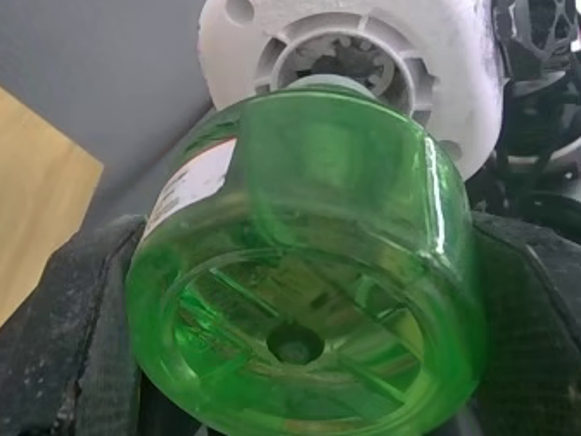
true distance the surface at [203, 378] to the surface at [153, 345] ... 1 cm
measured depth of the surface at [383, 121] ... 9 cm
distance camera to the surface at [23, 218] ... 41 cm
Euclidean the surface at [383, 121]–the surface at [23, 218] ... 37 cm
the surface at [319, 275] → the surface at [153, 367] length ... 3 cm
the surface at [203, 378] depth (from camera) ... 9 cm
